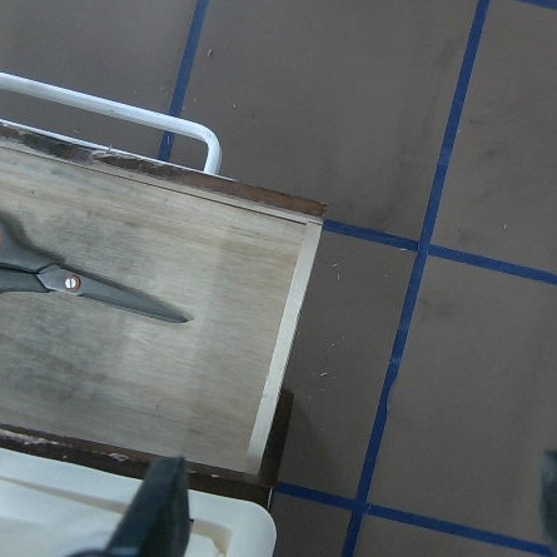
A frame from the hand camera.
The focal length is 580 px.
> In the wrist view, how should the gripper be shifted to sit in line with the scissors at (9, 265)?
22.0 centimetres left and 2.9 centimetres up should do it.
> Depth of the scissors at (9, 265) from the viewer?
Looks like 38.9 centimetres.
